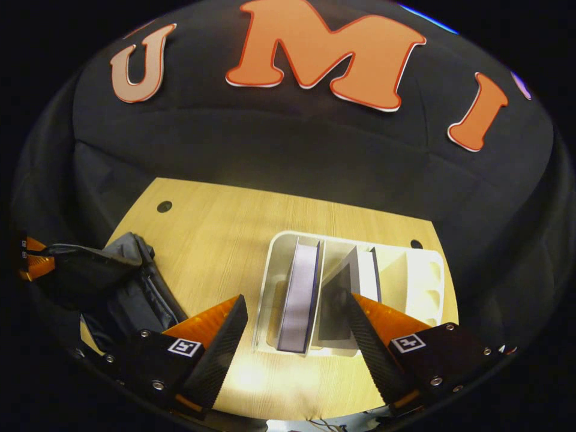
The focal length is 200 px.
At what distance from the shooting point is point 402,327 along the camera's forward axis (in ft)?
0.27

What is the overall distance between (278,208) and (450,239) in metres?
0.84

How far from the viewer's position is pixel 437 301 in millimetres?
251

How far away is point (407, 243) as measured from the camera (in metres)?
0.54

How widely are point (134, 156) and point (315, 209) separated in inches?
27.94

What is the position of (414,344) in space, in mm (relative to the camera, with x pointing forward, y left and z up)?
(56, -60, -69)

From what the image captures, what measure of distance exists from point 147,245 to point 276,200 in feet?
1.43

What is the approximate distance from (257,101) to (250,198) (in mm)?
352

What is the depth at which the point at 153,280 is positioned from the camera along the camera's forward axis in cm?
35.7

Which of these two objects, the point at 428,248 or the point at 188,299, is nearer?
the point at 188,299

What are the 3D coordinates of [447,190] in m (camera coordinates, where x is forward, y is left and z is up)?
(0.476, -0.532, 0.102)

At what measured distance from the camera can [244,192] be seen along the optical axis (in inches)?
25.01

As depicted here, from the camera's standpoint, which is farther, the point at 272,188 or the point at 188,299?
the point at 272,188

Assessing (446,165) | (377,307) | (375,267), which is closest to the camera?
(377,307)

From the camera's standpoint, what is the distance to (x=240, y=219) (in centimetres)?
55.2

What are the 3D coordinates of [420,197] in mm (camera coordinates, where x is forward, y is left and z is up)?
(538, -447, 76)

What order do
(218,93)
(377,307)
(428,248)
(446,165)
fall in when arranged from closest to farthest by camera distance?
(377,307)
(218,93)
(446,165)
(428,248)

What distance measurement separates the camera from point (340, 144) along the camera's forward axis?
1.410ft

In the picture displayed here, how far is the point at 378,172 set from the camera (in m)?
0.49

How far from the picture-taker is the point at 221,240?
1.623 ft

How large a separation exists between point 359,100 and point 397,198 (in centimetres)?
39.6

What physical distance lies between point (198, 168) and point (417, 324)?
674mm

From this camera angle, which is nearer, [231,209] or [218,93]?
[218,93]
